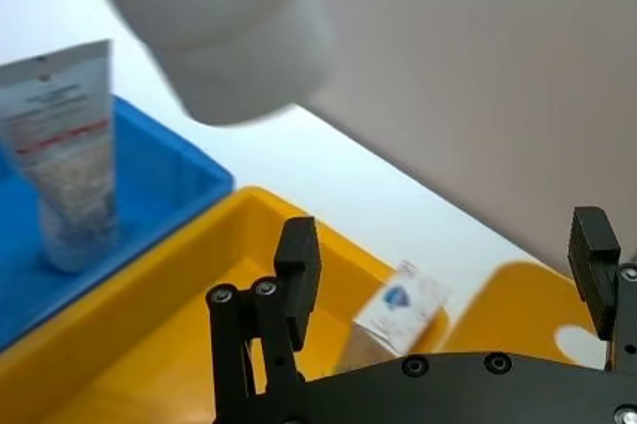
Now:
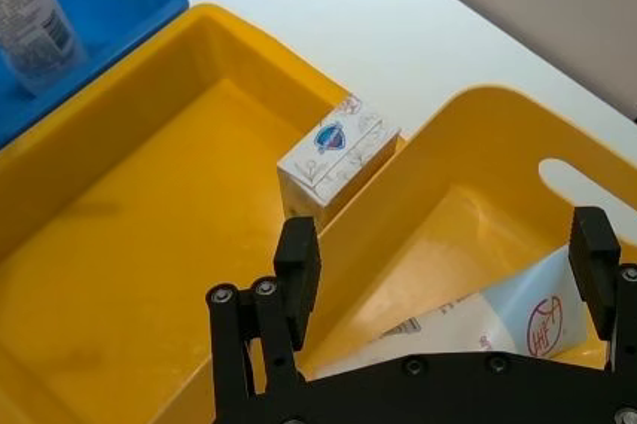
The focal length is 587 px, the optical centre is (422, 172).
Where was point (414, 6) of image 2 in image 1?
[406, 200]
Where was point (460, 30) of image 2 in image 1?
[447, 221]
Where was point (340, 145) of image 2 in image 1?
[406, 303]
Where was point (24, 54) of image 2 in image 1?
[80, 223]
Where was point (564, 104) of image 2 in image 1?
hidden
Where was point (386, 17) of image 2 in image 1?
[383, 208]
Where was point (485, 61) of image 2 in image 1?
[473, 247]
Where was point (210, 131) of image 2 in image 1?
hidden
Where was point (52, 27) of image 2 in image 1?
[108, 201]
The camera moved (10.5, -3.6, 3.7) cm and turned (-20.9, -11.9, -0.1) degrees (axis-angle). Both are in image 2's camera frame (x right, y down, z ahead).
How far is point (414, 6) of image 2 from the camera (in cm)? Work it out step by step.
Match in image 1: (406, 200)
Lens distortion: small
With the camera's turn undone = (406, 200) rotated by (20.9, 11.9, 0.1) degrees = (533, -23)
Parallax in x = 533 - 414 = 119 px
Pixels from centre = 533 - 422 = 111 px
Depth = (focal length · move right - pixels from centre · move ahead) / parallax = (587 · 10.5 - 111 · 3.7) / 119 = (6163.5 - 410.7) / 119 = 5752.8 / 119 = 48.3 cm
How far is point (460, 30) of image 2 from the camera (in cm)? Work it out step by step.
Match in image 1: (447, 221)
Lens distortion: small
With the camera's turn undone = (447, 221) rotated by (20.9, 11.9, 0.1) degrees = (577, 0)
Parallax in x = 577 - 460 = 117 px
Pixels from centre = 577 - 422 = 155 px
Depth = (focal length · move right - pixels from centre · move ahead) / parallax = (587 · 10.5 - 155 · 3.7) / 117 = (6163.5 - 573.5) / 117 = 5590 / 117 = 47.8 cm
